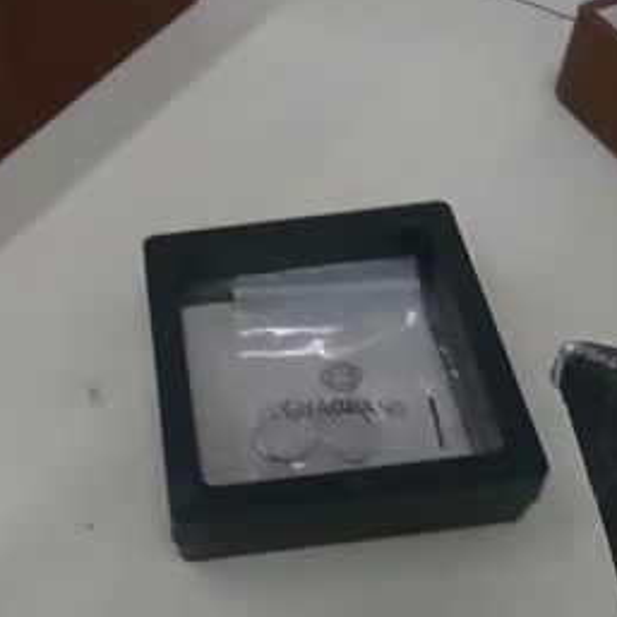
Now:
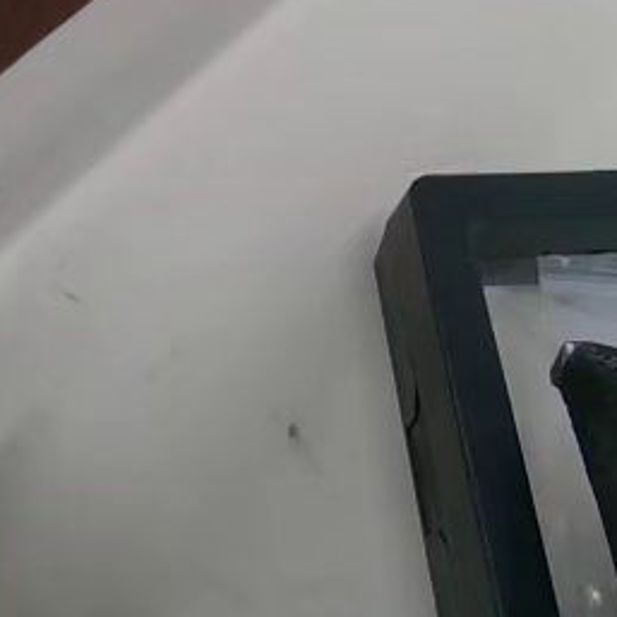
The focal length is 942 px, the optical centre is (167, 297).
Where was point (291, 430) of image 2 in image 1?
[92, 392]
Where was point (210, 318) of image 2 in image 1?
[49, 333]
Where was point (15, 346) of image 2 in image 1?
out of view
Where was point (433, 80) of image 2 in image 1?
[197, 192]
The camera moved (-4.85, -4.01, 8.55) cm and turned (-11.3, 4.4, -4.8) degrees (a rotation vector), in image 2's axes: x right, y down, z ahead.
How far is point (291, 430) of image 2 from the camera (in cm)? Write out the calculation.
In image 1: (92, 392)
Lens distortion: small
Corrected for the turn = (92, 392) rotated by (11.3, -4.4, 4.8) degrees = (18, 196)
Disparity in x = 18 − 291 = -273 px
Pixels from centre = 18 − 167 = -149 px
Depth = (focal length × move right − pixels from centre × move ahead) ÷ disparity = (942 × (-4.85) − (-149) × 8.55) ÷ (-273) = (-4568.7 − (-1273.95)) ÷ (-273) = -3294.75 ÷ (-273) = 12.1 cm
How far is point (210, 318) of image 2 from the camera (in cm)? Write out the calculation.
In image 1: (49, 333)
Lens distortion: small
Corrected for the turn = (49, 333) rotated by (11.3, -4.4, 4.8) degrees = (-22, 132)
Disparity in x = -22 − 210 = -232 px
Pixels from centre = -22 − 167 = -189 px
Depth = (focal length × move right − pixels from centre × move ahead) ÷ disparity = (942 × (-4.85) − (-189) × 8.55) ÷ (-232) = (-4568.7 − (-1615.95)) ÷ (-232) = -2952.75 ÷ (-232) = 12.7 cm
